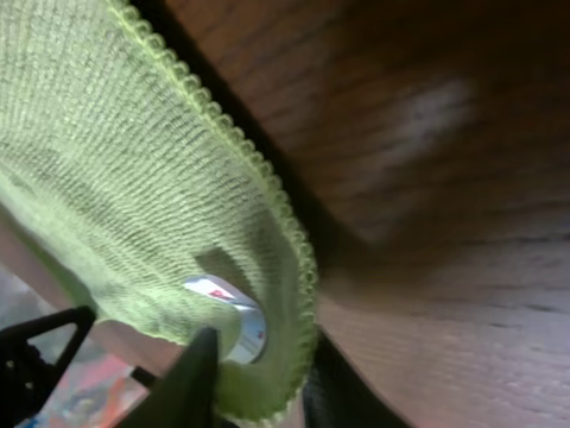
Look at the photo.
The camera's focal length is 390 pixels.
### How far from the camera would you say the spot at pixel (506, 44) is? (Unit: centimetres) Format: JSON
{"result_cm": 4.0}

### How far from the camera would you say the spot at pixel (201, 115) is? (Unit: centimetres) Format: JSON
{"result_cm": 6.8}

### How far from the camera would you say the spot at pixel (70, 404) is? (Unit: centimetres) Format: JSON
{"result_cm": 110.1}

### How far from the camera would you say the spot at pixel (423, 357) is? (Unit: centimetres) Format: JSON
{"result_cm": 9.4}

### How far from the camera would you say the spot at pixel (177, 153) is? (Unit: centimetres) Format: JSON
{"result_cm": 8.2}

### How far from the camera would you say the spot at pixel (223, 407) is? (Unit: centimetres) Format: JSON
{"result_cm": 7.8}

